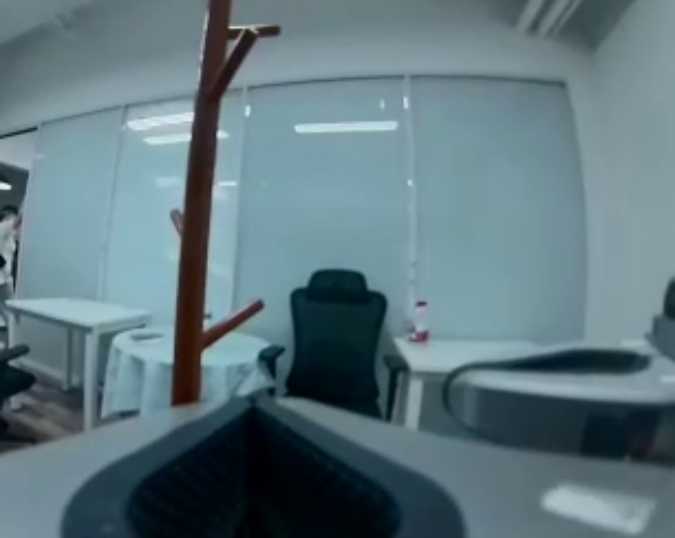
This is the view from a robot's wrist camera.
Pixel x=296, y=170 closer than 400 cm to the lens? yep
Depth to pixel x=38, y=378, please. In centimetres, please. Round it. 201
Give me the depth of pixel x=181, y=1. In centimetres, please. Round it. 211
what is distance between pixel x=290, y=303 and pixel x=162, y=195
In centimetres, please. Round it. 122
What's the camera's distance to pixel x=290, y=303 in centimetres? Round it. 188
